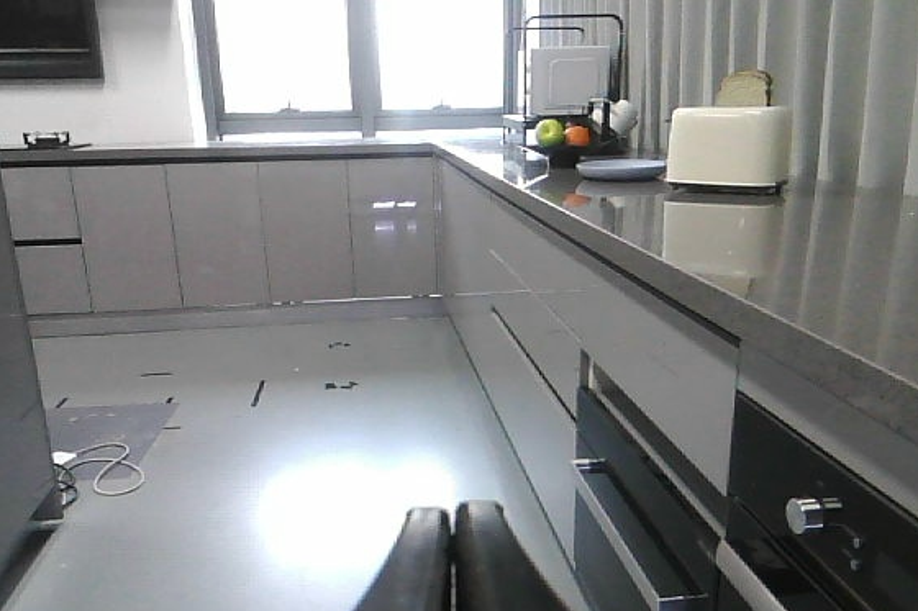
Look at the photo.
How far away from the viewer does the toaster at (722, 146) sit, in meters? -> About 1.562 meters from the camera.
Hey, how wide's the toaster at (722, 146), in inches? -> 5.8 inches, roughly.
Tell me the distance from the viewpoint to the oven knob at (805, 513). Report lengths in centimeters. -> Looks like 71.1 centimeters.
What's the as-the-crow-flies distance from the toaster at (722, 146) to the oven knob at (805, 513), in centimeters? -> That's roughly 103.0 centimeters.
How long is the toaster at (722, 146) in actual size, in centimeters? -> Maybe 22.0 centimeters.
